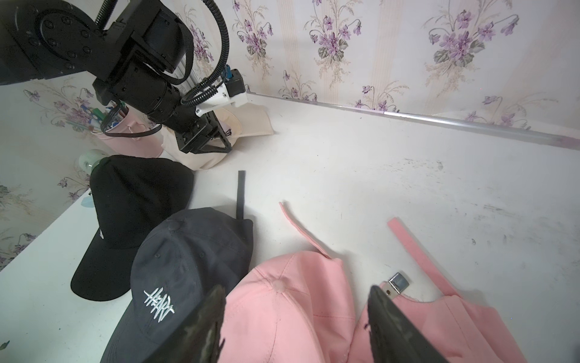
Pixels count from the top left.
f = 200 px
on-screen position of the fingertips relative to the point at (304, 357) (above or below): above
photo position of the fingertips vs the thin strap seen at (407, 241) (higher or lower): lower
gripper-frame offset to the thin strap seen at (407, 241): right by 17.4 cm, down by 12.6 cm, forward by 17.6 cm
